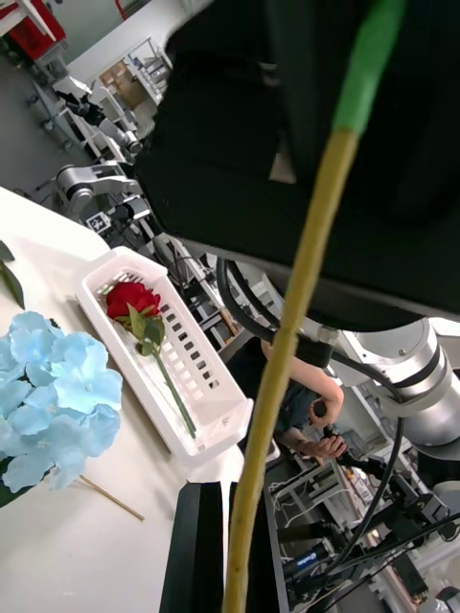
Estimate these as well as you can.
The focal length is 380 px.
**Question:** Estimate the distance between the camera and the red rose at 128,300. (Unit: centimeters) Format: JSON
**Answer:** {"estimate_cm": 67.7}

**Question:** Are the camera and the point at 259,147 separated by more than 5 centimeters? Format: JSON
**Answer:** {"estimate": true}

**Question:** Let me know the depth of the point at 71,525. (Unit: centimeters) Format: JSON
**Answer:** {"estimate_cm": 33.9}

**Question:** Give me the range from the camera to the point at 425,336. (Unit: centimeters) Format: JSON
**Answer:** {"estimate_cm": 28.1}

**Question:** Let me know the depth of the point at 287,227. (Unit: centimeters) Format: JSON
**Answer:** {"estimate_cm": 8.5}

